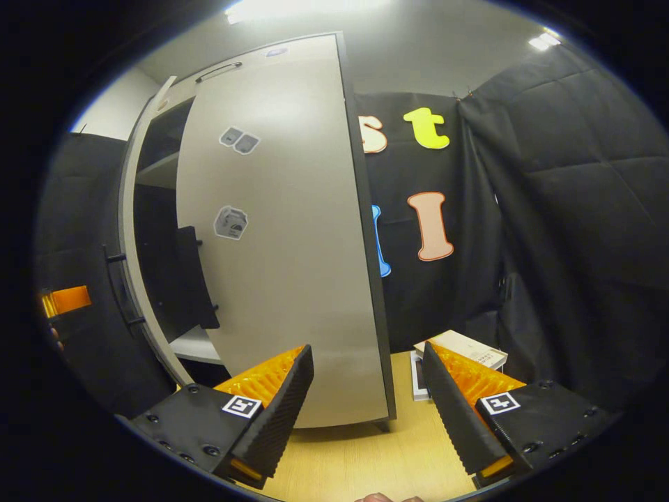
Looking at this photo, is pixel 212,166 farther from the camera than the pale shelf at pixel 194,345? no
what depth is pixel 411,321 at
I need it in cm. 79.4 cm
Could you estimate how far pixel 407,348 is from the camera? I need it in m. 0.796 m
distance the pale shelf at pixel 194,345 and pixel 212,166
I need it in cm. 43.6 cm
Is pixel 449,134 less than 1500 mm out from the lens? yes
